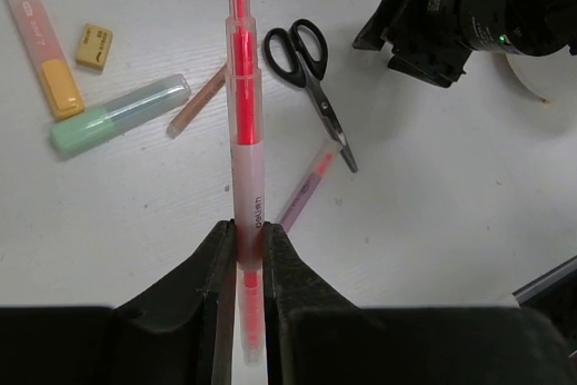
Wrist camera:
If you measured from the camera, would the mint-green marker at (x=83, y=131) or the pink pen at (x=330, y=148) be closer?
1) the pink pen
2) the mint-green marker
2) the mint-green marker

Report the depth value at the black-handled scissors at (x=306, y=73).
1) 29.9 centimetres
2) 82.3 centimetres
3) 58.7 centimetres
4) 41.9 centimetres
4) 41.9 centimetres

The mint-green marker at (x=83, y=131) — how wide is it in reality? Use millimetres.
26 millimetres

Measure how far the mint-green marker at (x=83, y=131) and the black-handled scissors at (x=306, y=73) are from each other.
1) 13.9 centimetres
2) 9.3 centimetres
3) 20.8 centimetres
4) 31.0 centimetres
3) 20.8 centimetres

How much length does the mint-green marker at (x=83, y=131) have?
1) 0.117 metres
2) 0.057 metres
1) 0.117 metres

